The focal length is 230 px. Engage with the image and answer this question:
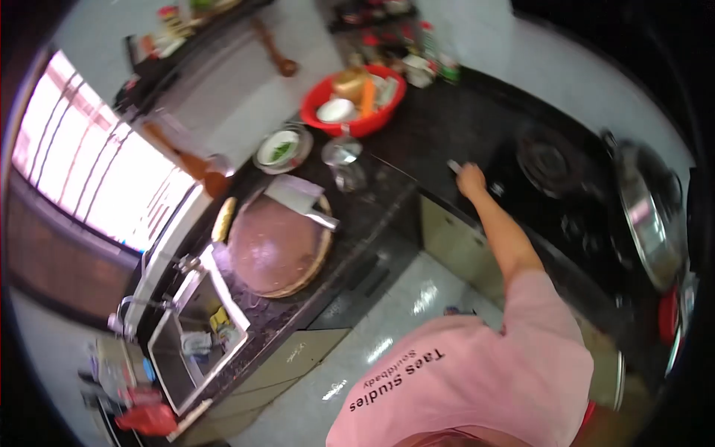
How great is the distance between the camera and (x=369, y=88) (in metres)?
0.698

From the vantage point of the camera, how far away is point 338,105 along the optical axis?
67.3cm

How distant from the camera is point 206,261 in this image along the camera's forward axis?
2.543ft

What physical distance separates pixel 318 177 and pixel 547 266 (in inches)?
29.02

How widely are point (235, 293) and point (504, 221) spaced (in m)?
0.779

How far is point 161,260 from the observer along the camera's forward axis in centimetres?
69.0

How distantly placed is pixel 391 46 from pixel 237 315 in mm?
1138

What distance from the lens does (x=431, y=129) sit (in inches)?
28.75

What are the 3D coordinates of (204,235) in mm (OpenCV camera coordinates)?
(-602, 66, 778)

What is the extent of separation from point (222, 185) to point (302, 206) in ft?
1.077

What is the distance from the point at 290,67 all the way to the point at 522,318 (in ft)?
2.978

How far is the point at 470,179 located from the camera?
0.495 meters

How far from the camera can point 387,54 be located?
30.15 inches

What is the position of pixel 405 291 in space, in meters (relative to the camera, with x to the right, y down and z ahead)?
(0.294, 0.413, 1.254)

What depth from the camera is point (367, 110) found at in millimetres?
712

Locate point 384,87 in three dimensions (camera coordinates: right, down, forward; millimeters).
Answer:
(109, -484, 737)

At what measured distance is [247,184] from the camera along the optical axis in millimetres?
781

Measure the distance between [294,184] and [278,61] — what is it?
17.98 inches
